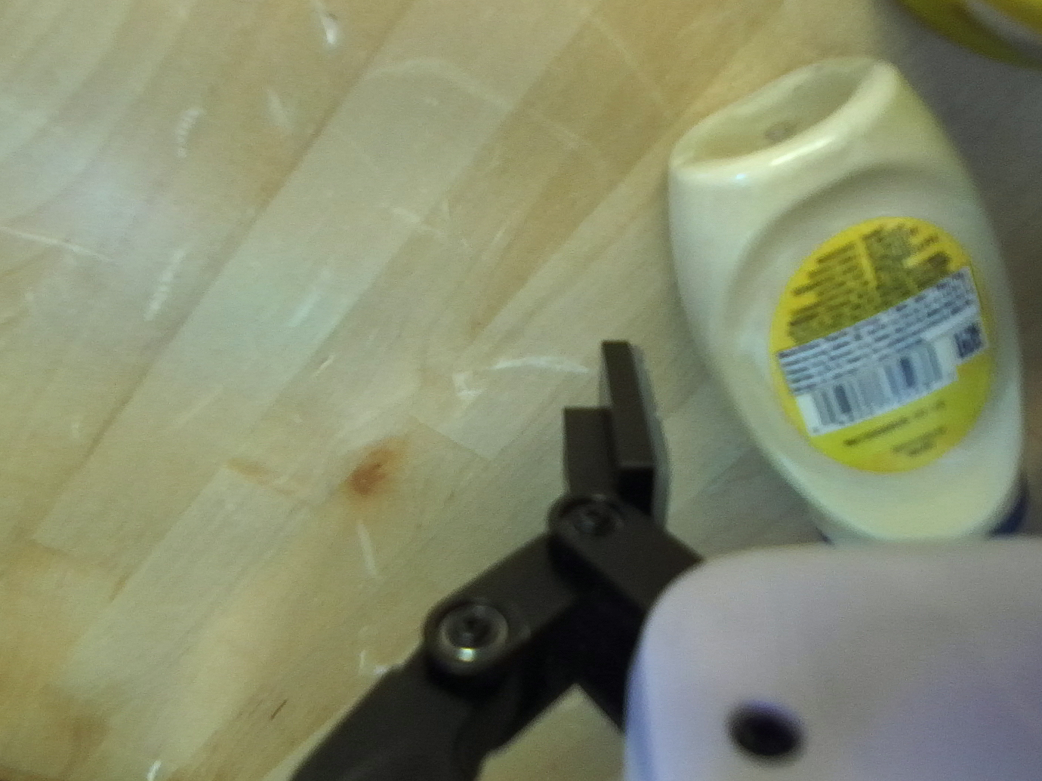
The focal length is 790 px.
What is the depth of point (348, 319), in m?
0.189
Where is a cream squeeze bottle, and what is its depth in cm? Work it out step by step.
Position in the image: (741, 254)
Endpoints: (718, 376), (1000, 255)
Span in the image = √((1000 - 718)² + (376 - 255)²) = 307 px
True span ≈ 5.9 cm
Depth = focal length · true span / span in the image = 790 · 5.9 / 307 = 15.2 cm
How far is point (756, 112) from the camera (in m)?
0.163
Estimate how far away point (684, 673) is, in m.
0.070
